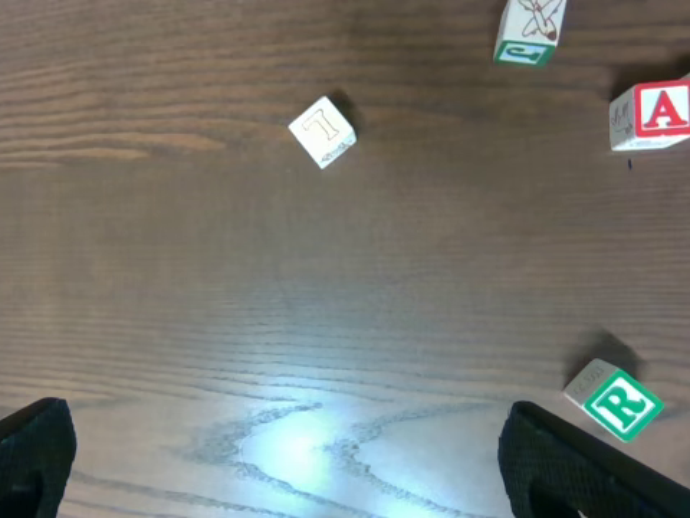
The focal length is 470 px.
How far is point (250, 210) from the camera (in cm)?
32.9
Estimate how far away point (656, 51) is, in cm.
27.6
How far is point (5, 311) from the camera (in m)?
0.372
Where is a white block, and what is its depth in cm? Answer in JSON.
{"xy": [654, 112], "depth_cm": 24.7}
